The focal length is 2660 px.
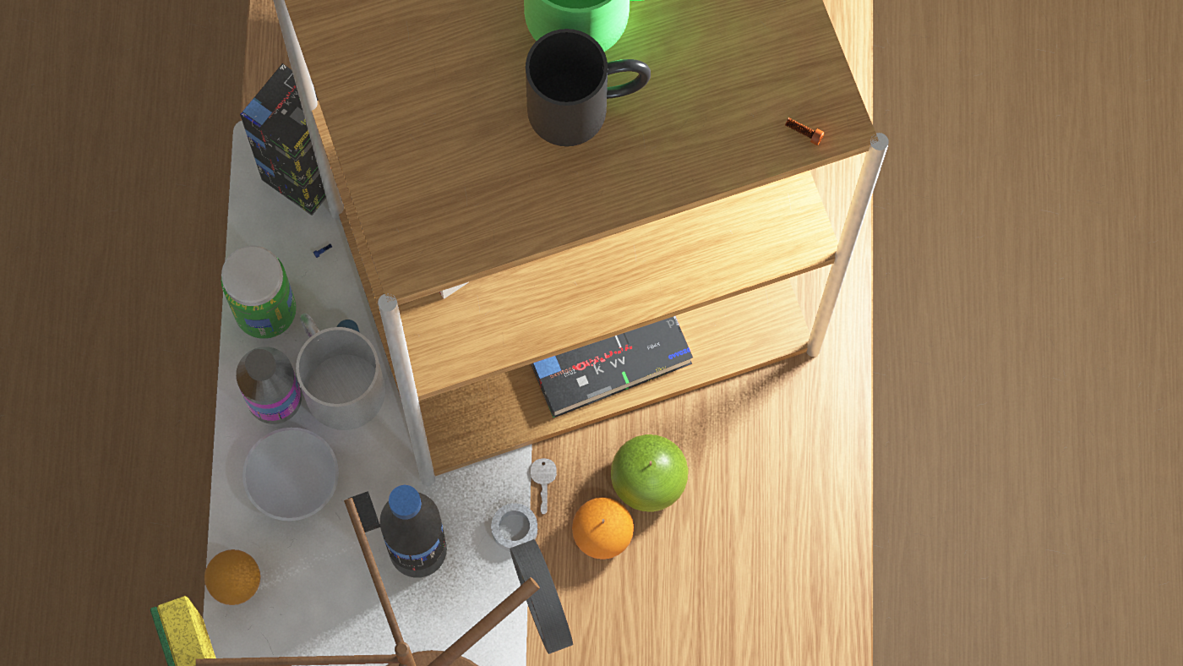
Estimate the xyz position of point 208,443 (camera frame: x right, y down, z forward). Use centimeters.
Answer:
(-52.9, 15.2, 367.1)

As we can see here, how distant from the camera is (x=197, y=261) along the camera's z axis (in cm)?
374.5

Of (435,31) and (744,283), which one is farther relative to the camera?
(744,283)

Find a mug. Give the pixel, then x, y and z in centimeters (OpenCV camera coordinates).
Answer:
[573,85], at (-1.5, -20.6, 221.9)

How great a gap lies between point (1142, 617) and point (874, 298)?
57.3 centimetres

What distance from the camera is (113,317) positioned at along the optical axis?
12.208 ft

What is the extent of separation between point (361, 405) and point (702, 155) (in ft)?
2.121

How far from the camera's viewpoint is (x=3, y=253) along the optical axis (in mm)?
3746

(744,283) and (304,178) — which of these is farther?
(304,178)

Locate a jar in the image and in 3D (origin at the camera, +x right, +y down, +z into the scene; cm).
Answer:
(258, 292), at (-33.8, -4.2, 269.6)

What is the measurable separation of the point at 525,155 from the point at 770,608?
72.7 cm

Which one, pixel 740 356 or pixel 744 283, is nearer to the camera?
pixel 744 283

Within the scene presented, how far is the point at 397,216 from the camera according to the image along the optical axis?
2.190m

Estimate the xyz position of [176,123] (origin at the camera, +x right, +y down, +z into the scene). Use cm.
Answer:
(-59.4, -29.9, 380.2)

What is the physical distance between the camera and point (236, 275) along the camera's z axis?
8.861ft

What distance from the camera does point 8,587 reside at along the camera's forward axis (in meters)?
3.613

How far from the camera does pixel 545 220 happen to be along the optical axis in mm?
2190

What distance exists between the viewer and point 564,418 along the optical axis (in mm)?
2778

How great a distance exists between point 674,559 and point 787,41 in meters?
0.711
